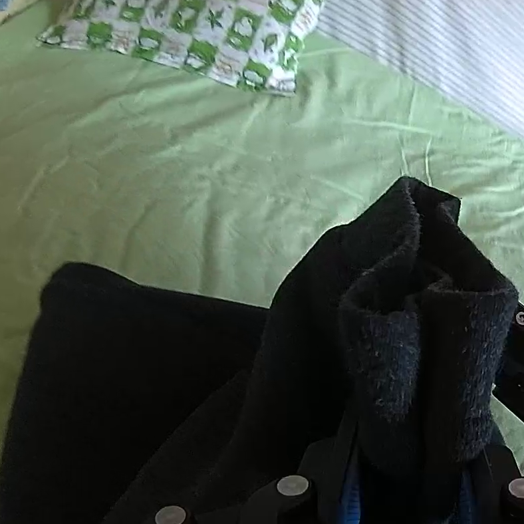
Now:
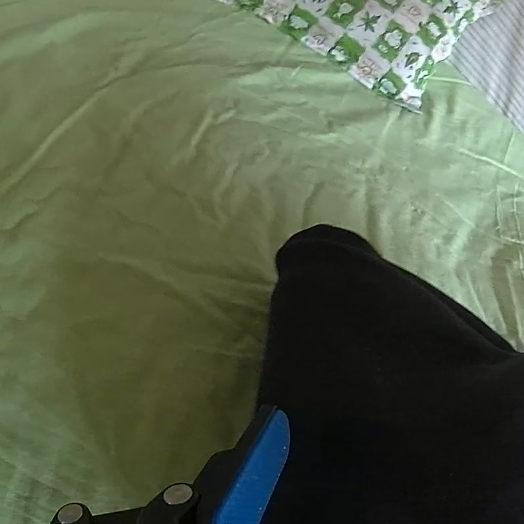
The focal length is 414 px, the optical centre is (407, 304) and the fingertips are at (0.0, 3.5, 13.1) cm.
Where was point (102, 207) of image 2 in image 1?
out of view
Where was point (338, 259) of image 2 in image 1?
[59, 301]
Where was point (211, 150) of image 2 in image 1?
[37, 206]
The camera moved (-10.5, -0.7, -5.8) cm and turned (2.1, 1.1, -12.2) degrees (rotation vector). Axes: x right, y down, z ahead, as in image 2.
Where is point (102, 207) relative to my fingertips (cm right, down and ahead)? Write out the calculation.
Same point in image 1: out of view, so can't triangulate
Depth by eye ≈ 17.4 cm
Right of the camera ≈ -16.5 cm
Down from the camera ≈ -5.2 cm
Offset = (right, down, depth) − fingertips = (-16.5, -5.2, 17.4) − (0.0, 3.5, 13.1) = (-16.5, -8.7, 4.3) cm
If I closed now, would that point be between the fingertips? no
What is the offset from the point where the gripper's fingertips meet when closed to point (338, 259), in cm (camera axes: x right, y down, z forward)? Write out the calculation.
Same point in image 1: (59, 301)
Lens distortion: too large to triangulate
Depth by eye ≈ 18.4 cm
Right of the camera = (x − centre x) × depth / focal length = (338 − 407) × 18.4 / 414 = -3.1 cm
Down from the camera = (y − centre y) × depth / focal length = (259 − 304) × 18.4 / 414 = -2.0 cm
Offset = (right, down, depth) − fingertips = (-3.1, -2.0, 18.4) − (0.0, 3.5, 13.1) = (-3.1, -5.5, 5.3) cm
If I closed now, would that point be between the fingertips? no
